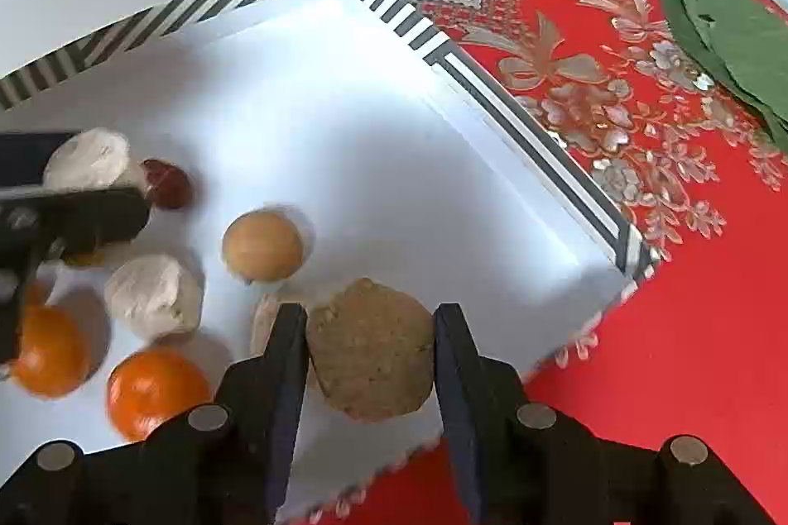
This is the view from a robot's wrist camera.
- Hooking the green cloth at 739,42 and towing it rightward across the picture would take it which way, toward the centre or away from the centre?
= away from the centre
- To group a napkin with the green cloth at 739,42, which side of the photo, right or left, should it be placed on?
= right
